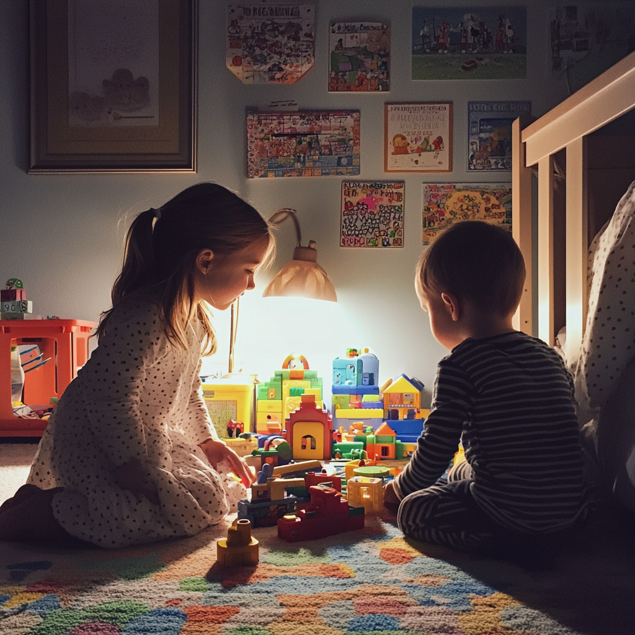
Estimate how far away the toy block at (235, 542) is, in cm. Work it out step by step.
Edges: (236, 518), (236, 566)
Physical size ≈ 6.3 cm
Size in the image = 566 - 518 = 48 px
Focal length ≈ 640 px
Distance = focal length * physical size / size in the image = 640 * 6.3 / 48 = 84.0 cm
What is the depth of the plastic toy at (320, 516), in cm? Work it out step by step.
Edges: (277, 529), (364, 508)
Physical size ≈ 14.0 cm
Size in the image = sqrt((364 - 277)^2 + (529 - 508)^2) = 89 px
Distance = focal length * physical size / size in the image = 640 * 14.0 / 89 = 100.7 cm
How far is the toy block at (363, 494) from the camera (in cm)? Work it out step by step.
Edges: (365, 477), (365, 512)
Physical size ≈ 6.4 cm
Size in the image = 512 - 477 = 35 px
Distance = focal length * physical size / size in the image = 640 * 6.4 / 35 = 117.0 cm
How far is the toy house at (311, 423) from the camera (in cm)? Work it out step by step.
Edges: (308, 394), (308, 460)
Physical size ≈ 16.9 cm
Size in the image = 460 - 394 = 66 px
Distance = focal length * physical size / size in the image = 640 * 16.9 / 66 = 163.9 cm
